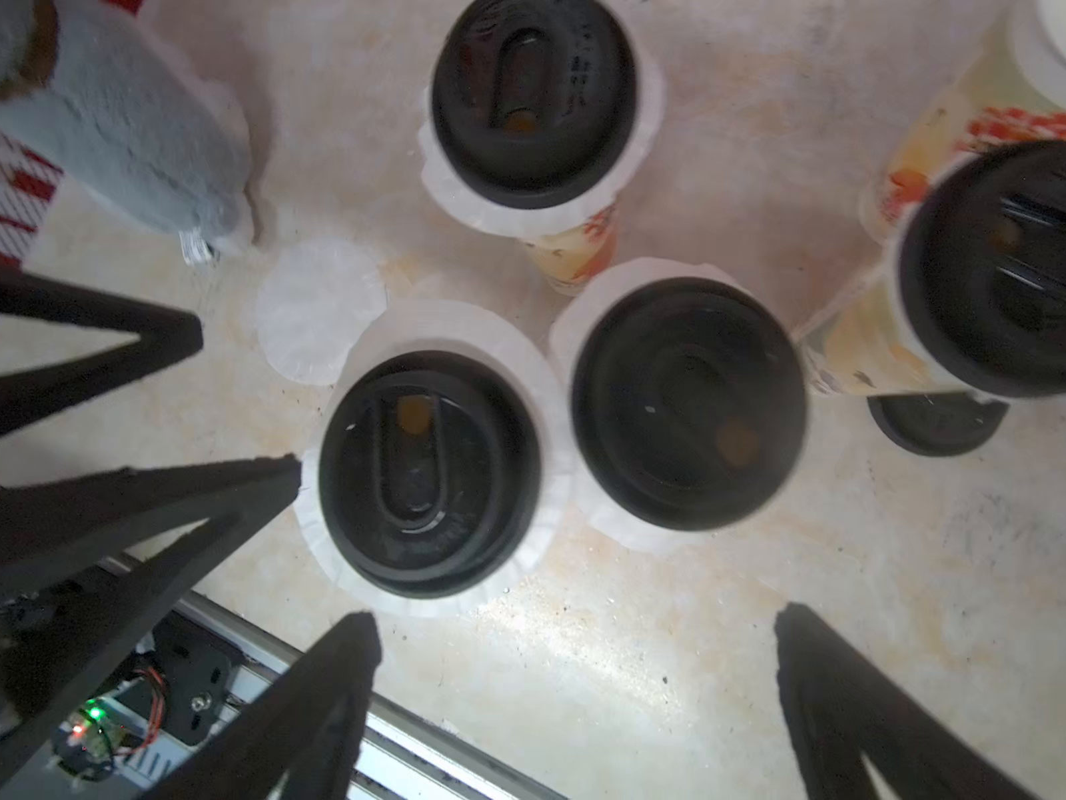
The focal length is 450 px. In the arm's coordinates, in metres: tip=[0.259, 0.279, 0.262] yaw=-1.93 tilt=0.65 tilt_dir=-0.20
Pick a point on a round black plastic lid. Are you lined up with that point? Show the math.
Round black plastic lid: at (431, 448)
Spot straight below the gripper: (613, 528)
Gap right in the picture: about -0.062 m
Gap up in the picture: about 0.043 m
Picture right, in the arm's axes = (cos(yaw), sin(yaw)) = (cos(-1.93), sin(-1.93)) = (-0.352, -0.936)
Picture up, in the arm's axes = (-sin(yaw), cos(yaw)) = (0.936, -0.352)
Move = gap right * picture right + gap up * picture up = -0.062 * (-0.352, -0.936) + 0.043 * (0.936, -0.352) = (0.062, 0.043) m
Goal = tip + move = (0.259, 0.279) + (0.062, 0.043) = (0.321, 0.322) m
Length of the move = sqrt(0.062^2 + 0.043^2) = 0.075 m
Lined up (within 0.02 m)? 0.075 >= 0.02, so no
